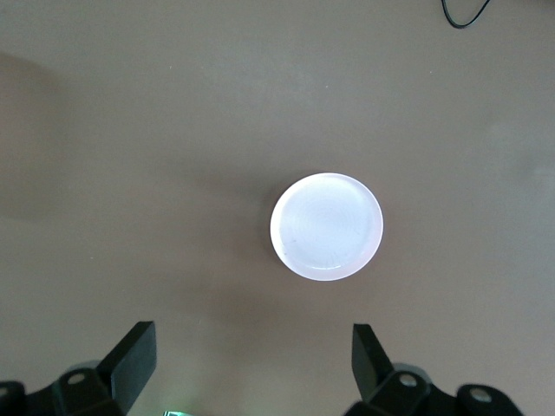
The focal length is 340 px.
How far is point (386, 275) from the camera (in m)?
0.593
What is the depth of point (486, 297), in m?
0.604
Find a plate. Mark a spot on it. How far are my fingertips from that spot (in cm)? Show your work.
Where the fingertips would meet: pixel (257, 331), depth ≈ 16.4 cm
Plate: pixel (326, 224), depth ≈ 56.7 cm
Ahead = object depth - fingertip depth = 56.7 - 16.4 = 40.3 cm
Right of the fingertips ≈ 9.0 cm
Down from the fingertips ≈ -3.4 cm
Distance = √(ahead² + right² + down²) = √(40.3² + 9.0² + (-3.4)²) = 41.4 cm
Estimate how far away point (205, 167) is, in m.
0.548
